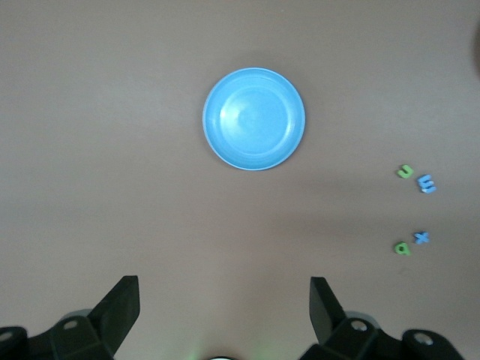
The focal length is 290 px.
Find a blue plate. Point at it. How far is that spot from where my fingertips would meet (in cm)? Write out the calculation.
Where the fingertips would meet: at (224, 293), depth ≈ 16.4 cm
Blue plate: at (253, 112), depth ≈ 59.0 cm
Forward = object depth − fingertip depth = 59.0 − 16.4 = 42.6 cm
Right of the fingertips ≈ 3.4 cm
Down from the fingertips ≈ -20.7 cm
Distance = √(forward² + right² + down²) = √(42.6² + 3.4² + (-20.7)²) = 47.5 cm
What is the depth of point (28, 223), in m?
0.65
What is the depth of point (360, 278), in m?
0.64
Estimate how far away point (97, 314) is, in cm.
11.6
